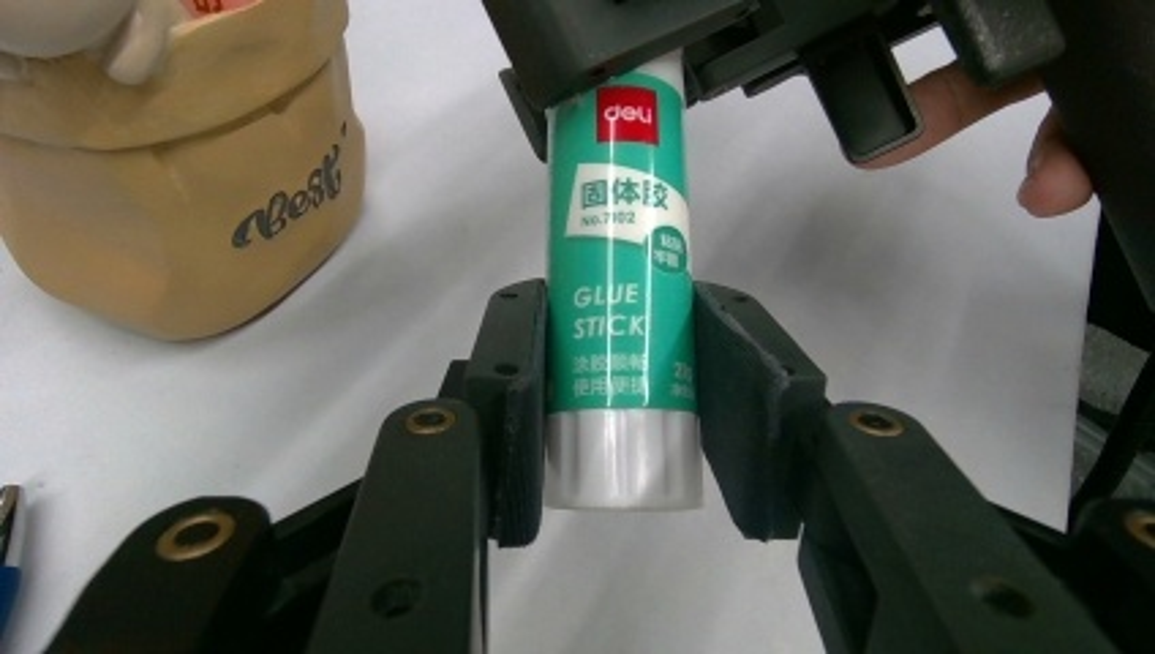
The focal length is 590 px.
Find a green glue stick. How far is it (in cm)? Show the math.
Location: (622, 448)
Edge pixels: (548, 280), (690, 280)
Size in the image = 690 - 548 = 142 px
Real size: about 2.1 cm
Depth = focal length * real size / size in the image = 590 * 2.1 / 142 = 8.7 cm
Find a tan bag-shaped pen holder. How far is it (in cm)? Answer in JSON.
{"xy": [181, 181], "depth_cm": 11.1}
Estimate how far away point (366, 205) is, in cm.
18.3
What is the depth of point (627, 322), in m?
0.084
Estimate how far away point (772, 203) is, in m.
0.227
